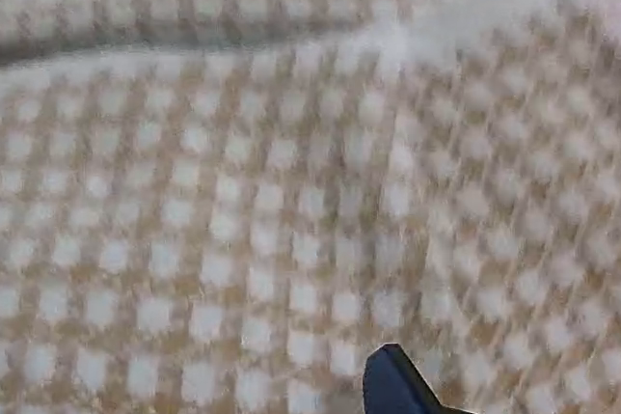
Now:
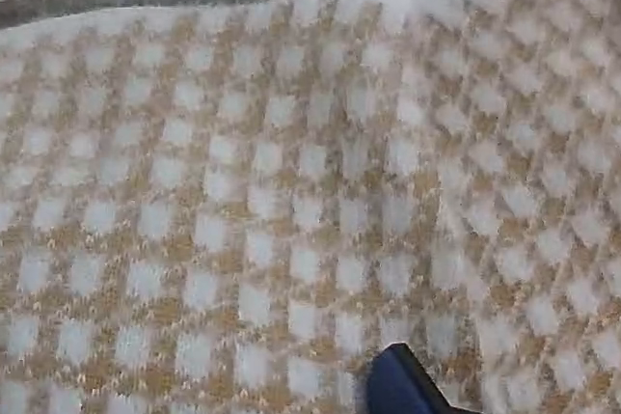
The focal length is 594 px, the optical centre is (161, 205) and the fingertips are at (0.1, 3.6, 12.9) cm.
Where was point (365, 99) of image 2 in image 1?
[362, 145]
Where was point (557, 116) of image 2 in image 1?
[540, 164]
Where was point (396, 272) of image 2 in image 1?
[389, 306]
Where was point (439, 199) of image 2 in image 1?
[428, 240]
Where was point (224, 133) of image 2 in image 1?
[230, 175]
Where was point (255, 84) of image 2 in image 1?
[259, 128]
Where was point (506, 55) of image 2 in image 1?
[496, 104]
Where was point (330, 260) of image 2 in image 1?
[327, 294]
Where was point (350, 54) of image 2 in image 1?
[348, 102]
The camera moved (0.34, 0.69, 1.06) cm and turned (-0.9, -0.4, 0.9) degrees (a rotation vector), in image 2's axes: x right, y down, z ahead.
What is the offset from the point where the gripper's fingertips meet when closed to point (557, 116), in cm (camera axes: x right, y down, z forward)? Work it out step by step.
Same point in image 1: (540, 164)
Lens distortion: too large to triangulate
Estimated depth ≈ 11.9 cm
Right of the camera ≈ 9.5 cm
Down from the camera ≈ -2.1 cm
From the fingertips = (right, down, depth) − fingertips = (9.5, -2.1, 11.9) − (0.1, 3.6, 12.9) = (9.4, -5.7, -1.0) cm
Between the fingers? no
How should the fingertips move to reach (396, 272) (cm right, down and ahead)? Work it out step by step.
Same point in image 1: (389, 306)
Lens distortion: too large to triangulate
Estimated depth ≈ 11.8 cm
Right of the camera ≈ 5.0 cm
Down from the camera ≈ 1.4 cm
From the fingertips = (right, down, depth) − fingertips = (5.0, 1.4, 11.8) − (0.1, 3.6, 12.9) = (4.9, -2.2, -1.1) cm
Between the fingers? no
